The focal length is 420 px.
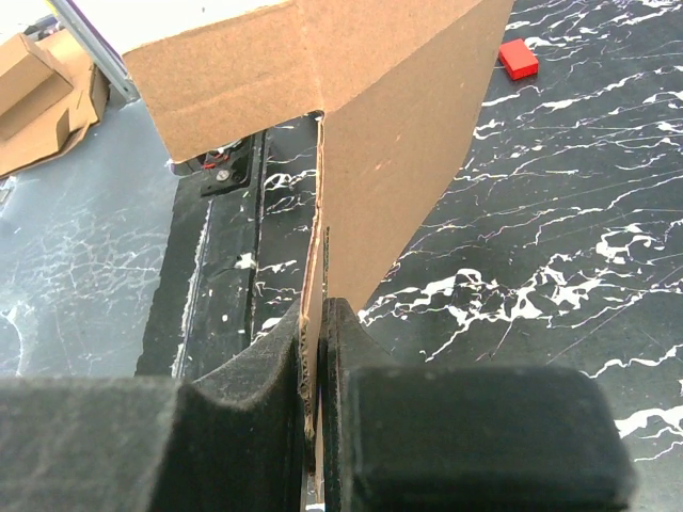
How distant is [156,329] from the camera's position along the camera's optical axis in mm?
439

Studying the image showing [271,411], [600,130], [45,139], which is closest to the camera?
[271,411]

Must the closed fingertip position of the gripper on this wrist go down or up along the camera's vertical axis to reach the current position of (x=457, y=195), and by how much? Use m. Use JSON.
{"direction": "up", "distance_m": 0.080}

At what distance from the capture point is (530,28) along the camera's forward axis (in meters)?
0.534

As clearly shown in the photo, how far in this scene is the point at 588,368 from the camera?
290mm

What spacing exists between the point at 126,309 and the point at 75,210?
0.270m

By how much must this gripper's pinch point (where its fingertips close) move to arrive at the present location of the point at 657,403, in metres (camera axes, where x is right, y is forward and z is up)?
(0.210, 0.116, -0.075)

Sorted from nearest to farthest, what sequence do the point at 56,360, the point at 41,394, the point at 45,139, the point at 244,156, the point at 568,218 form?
the point at 41,394 < the point at 568,218 < the point at 56,360 < the point at 244,156 < the point at 45,139

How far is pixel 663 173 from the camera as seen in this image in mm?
357

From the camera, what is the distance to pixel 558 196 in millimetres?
377

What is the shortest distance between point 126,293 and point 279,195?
212mm

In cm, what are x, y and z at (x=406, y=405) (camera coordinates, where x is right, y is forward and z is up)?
(0.6, 3.7, -1.3)

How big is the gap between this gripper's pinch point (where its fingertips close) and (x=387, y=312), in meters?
0.223

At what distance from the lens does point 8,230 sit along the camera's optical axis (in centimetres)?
67.2

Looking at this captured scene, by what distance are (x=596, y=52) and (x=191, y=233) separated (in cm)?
51.4

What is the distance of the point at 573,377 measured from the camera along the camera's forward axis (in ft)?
0.112

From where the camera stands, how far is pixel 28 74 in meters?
0.774

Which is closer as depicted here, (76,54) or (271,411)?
(271,411)

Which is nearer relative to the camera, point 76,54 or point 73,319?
point 73,319

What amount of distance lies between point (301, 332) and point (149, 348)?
1.241 ft

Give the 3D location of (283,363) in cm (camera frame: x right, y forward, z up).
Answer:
(-1.2, 8.6, -2.1)

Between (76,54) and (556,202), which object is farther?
(76,54)

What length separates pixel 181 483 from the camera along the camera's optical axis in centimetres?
3.6

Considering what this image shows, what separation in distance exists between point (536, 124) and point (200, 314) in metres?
0.403

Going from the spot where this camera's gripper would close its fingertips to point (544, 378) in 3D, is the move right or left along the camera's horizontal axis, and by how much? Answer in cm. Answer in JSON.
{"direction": "right", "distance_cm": 2.5}

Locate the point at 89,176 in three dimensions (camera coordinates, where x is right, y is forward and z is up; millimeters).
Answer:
(-417, 685, 137)

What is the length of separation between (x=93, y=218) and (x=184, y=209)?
0.563ft
